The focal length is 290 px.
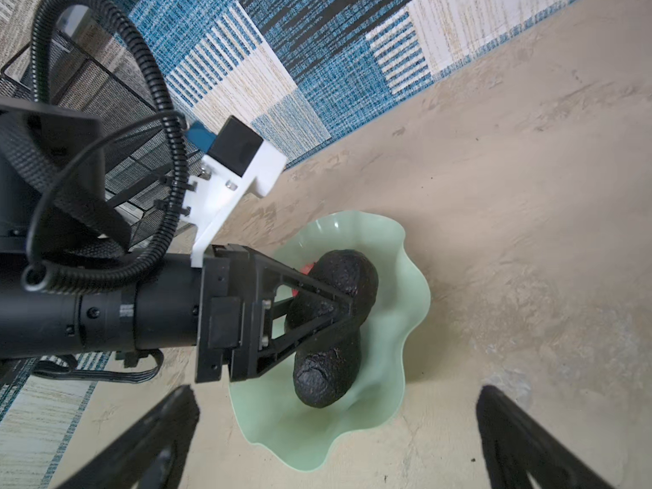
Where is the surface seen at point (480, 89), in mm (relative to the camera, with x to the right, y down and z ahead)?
(213, -199, 386)

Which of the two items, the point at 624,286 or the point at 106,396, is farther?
the point at 106,396

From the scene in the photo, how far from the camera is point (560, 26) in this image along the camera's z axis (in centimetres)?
35.5

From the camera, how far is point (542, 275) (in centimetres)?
23.2

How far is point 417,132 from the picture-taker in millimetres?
419

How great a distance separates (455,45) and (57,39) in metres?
0.618

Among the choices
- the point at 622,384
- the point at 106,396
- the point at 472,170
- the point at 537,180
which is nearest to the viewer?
the point at 622,384

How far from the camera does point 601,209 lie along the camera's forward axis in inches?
9.03

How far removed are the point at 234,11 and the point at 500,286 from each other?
519 millimetres

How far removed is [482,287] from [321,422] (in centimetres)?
18.1

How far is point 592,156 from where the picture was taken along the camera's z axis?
0.834ft

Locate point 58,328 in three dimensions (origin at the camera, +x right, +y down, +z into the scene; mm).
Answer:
(-133, 39, 148)

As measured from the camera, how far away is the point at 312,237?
35.2 centimetres

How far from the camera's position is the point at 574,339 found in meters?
0.200

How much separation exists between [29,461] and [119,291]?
73.7 cm

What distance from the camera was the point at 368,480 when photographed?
9.27 inches

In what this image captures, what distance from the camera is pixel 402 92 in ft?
1.678

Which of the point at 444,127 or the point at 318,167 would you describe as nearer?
the point at 444,127

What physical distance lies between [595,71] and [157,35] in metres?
0.617

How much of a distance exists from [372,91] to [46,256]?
0.506m

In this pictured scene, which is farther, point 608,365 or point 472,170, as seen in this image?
point 472,170

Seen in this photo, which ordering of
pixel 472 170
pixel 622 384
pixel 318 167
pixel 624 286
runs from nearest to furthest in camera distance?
pixel 622 384
pixel 624 286
pixel 472 170
pixel 318 167

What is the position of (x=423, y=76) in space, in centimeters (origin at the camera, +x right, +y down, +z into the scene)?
(16.7, -27.0, 48.6)
